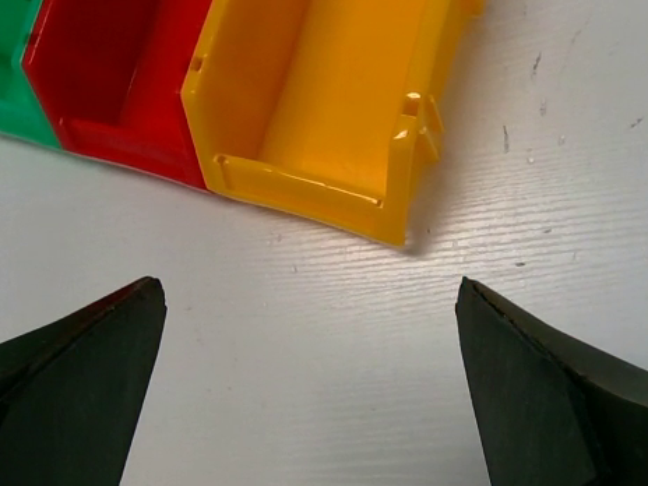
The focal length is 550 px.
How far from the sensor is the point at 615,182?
26.8 centimetres

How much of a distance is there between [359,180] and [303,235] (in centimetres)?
4.6

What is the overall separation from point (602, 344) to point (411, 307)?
9.5 cm

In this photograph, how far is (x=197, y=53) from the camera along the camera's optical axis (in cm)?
27.2

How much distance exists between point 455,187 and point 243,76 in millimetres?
132

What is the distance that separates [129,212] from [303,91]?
146mm

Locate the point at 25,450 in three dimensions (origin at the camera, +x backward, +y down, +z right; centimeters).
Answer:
(-8.4, 3.2, -4.6)

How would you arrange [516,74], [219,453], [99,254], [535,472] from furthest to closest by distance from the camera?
[99,254]
[219,453]
[516,74]
[535,472]

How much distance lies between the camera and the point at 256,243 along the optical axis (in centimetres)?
33.7

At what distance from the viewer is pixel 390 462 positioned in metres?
0.288

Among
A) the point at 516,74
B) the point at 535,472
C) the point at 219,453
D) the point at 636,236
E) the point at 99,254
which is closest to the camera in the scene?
the point at 535,472

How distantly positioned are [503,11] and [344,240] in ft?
0.516

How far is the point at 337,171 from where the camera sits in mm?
322

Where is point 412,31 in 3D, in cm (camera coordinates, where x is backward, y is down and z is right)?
(-31.6, -12.4, 5.2)

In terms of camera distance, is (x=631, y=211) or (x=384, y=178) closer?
(x=631, y=211)

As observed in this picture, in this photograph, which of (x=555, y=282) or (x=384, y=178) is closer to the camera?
(x=555, y=282)

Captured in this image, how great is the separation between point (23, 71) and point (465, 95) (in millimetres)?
260

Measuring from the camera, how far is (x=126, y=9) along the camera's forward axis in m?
0.365

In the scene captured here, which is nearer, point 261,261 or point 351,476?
point 351,476

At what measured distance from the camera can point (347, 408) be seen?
301mm

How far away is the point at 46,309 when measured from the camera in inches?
15.32

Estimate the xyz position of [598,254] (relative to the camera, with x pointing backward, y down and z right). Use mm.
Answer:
(-266, 6, 135)

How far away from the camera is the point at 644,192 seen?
0.263 m
